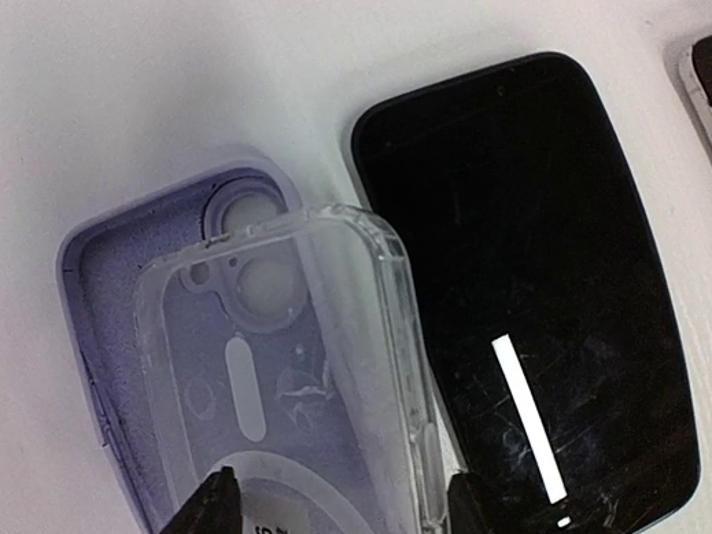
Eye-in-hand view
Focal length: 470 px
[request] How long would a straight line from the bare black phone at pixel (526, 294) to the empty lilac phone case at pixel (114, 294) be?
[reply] It comes to 4.5 in.
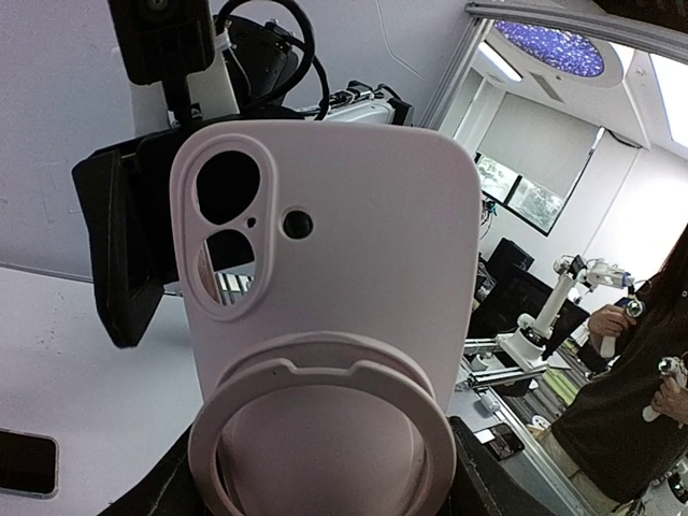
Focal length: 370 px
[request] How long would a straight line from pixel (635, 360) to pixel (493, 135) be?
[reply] It comes to 190.2 in.
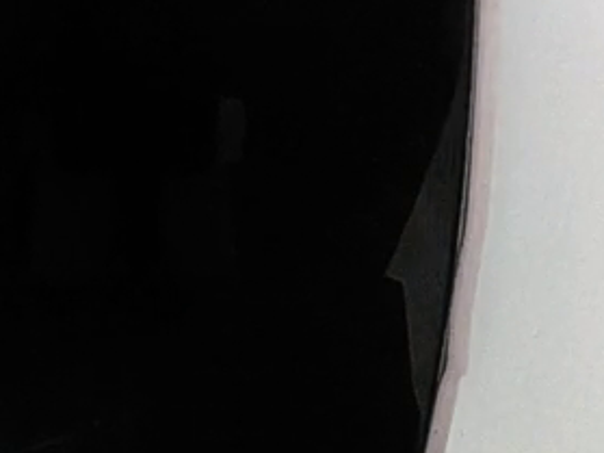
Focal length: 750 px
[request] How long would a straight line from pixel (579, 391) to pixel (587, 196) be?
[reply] It comes to 1.7 in.
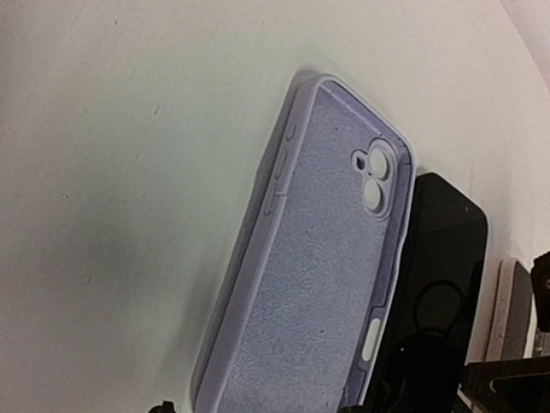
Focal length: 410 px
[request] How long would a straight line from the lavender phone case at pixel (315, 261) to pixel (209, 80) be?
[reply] It comes to 3.2 in.
